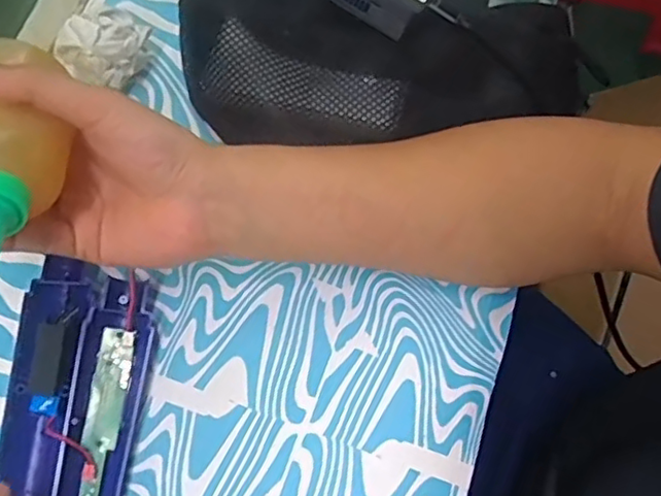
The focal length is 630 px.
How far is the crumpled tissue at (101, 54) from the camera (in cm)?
44.0
